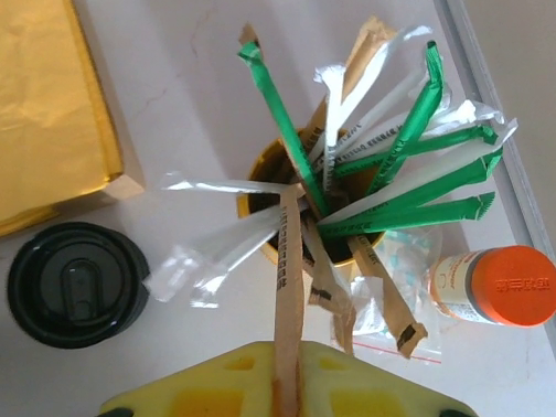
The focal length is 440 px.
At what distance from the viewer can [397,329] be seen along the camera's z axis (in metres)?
0.175

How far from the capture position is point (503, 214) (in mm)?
395

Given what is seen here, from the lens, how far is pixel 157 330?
14.40 inches

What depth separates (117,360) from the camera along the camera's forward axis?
360 millimetres

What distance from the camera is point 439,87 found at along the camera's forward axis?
0.199 m

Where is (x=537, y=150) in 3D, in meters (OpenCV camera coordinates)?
(0.253, -0.056, 0.417)

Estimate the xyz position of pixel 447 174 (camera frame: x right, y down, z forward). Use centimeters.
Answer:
(9.1, -1.8, 23.2)

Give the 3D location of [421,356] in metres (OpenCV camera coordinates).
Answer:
(0.123, 0.127, 0.368)

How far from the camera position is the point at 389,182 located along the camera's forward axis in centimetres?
27.6

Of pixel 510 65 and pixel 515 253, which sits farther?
pixel 510 65

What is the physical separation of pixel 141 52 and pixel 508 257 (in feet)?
1.174

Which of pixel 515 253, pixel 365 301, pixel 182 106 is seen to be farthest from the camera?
pixel 182 106

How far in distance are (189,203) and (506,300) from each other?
0.259m

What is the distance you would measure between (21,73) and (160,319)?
230mm

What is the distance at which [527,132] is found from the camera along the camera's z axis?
16.72 inches

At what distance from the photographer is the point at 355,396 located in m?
0.072

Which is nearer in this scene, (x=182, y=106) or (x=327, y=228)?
(x=327, y=228)

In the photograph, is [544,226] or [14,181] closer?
[14,181]

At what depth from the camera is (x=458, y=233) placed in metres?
0.386

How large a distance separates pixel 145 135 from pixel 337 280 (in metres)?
0.268

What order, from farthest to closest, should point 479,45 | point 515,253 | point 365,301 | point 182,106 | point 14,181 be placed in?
point 479,45 > point 182,106 > point 14,181 > point 515,253 > point 365,301

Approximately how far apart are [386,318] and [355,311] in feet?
0.044
